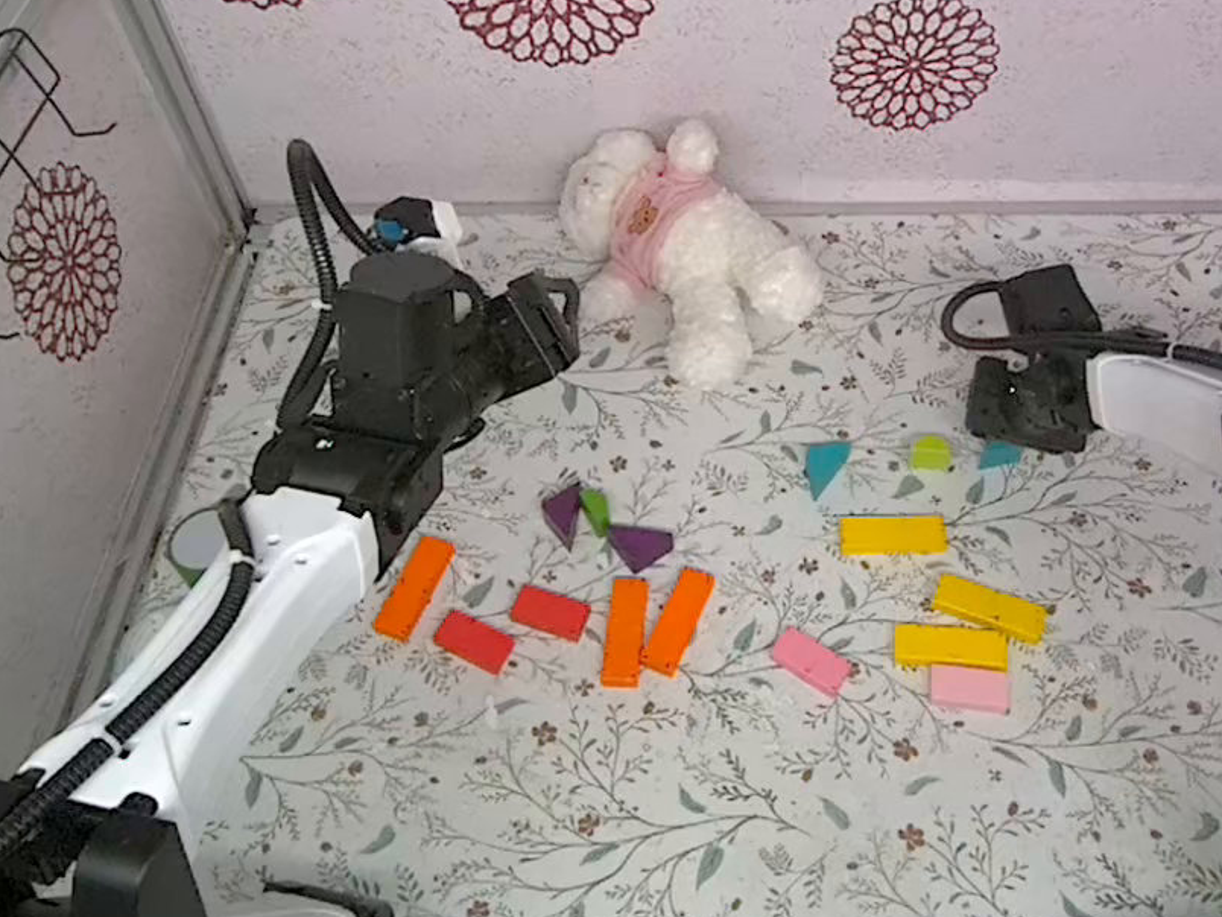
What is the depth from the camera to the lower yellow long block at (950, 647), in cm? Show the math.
Opposite edges: (893, 642), (1008, 652)
Physical size ≈ 9.3 cm
Size in pixels = √((1008 - 893)² + (652 - 642)²) = 115 px
Focal length ≈ 1130 px
Distance = focal length × physical size / size in pixels = 1130 × 9.3 / 115 = 91.4 cm
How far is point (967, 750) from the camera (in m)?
0.872
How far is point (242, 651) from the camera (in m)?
0.488
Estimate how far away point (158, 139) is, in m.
1.154
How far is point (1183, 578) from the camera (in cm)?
96.2
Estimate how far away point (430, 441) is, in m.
0.630
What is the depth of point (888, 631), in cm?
93.9
